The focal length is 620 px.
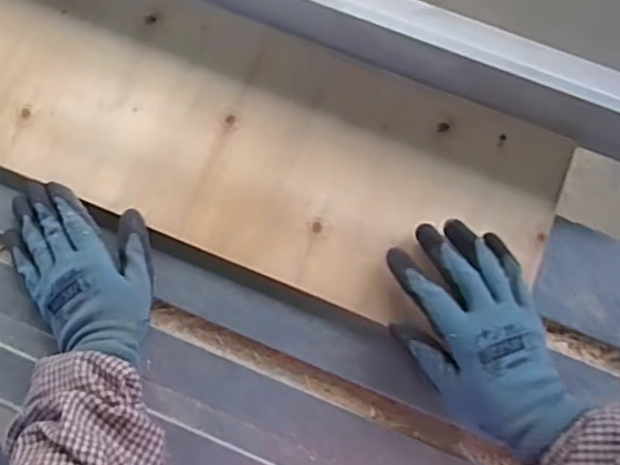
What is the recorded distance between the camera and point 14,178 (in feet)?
1.593

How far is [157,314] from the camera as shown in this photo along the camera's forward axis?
0.513 meters

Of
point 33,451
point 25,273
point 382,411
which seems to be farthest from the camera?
point 382,411

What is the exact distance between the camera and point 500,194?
1.766 feet

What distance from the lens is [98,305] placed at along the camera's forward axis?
1.508 ft

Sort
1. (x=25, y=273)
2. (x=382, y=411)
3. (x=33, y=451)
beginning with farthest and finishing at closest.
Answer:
(x=382, y=411) > (x=25, y=273) > (x=33, y=451)

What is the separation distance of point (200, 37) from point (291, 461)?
36.3 cm

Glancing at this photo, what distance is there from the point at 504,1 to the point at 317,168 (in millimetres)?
1160

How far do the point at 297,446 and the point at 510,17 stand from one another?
4.148 ft

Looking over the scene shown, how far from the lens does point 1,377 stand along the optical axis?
479 millimetres

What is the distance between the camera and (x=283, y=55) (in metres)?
0.538

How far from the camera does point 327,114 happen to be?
52.9 centimetres

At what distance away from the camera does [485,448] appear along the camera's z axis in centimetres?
54.2

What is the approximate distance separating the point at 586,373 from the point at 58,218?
1.476 feet

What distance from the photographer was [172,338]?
510mm

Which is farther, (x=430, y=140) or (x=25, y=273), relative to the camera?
(x=430, y=140)

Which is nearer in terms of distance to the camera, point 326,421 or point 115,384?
point 115,384

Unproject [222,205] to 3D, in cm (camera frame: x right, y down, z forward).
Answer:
(-7.4, -2.3, 50.9)

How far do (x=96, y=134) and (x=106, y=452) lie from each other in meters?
0.257

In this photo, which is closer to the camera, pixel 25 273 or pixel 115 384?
pixel 115 384

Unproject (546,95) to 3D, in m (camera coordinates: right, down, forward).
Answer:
(0.182, -0.110, 0.519)

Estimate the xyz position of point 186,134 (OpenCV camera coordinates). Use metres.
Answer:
(-0.106, -0.084, 0.512)

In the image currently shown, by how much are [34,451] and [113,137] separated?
253 mm
